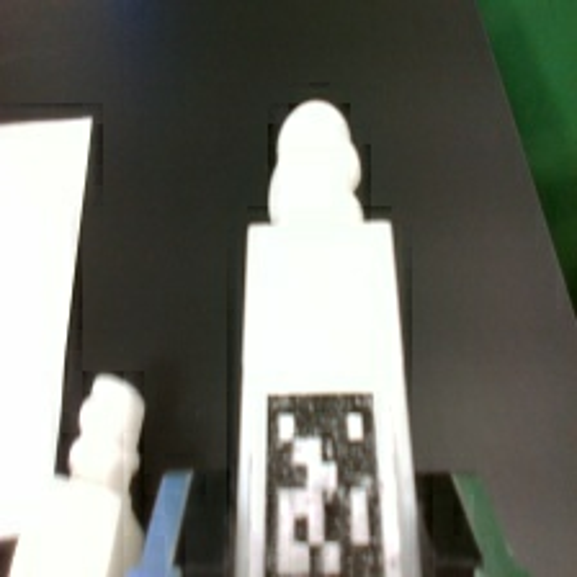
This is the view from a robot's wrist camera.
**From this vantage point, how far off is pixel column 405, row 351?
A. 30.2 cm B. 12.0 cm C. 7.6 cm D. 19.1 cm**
D

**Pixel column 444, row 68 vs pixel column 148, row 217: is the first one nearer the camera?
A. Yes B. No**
B

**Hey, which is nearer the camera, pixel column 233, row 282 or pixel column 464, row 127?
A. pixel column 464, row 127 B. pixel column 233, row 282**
B

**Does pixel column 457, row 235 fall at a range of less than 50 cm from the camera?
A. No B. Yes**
B

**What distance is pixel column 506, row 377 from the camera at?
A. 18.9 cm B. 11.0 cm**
A

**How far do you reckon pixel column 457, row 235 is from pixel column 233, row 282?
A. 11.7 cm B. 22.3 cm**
A

